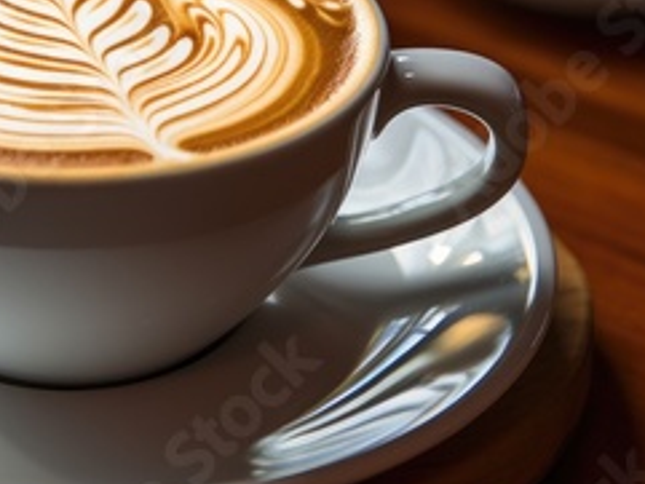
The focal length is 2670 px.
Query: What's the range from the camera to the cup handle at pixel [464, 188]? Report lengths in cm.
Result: 45.2 cm.
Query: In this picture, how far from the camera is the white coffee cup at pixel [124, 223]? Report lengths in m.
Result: 0.406 m.
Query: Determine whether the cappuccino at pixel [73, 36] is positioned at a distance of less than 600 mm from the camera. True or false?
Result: True.
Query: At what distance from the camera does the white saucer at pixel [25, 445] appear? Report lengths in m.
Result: 0.422 m.
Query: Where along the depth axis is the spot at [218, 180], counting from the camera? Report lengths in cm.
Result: 40.7 cm.
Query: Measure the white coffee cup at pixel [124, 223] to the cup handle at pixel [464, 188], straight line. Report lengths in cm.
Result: 7.4 cm.
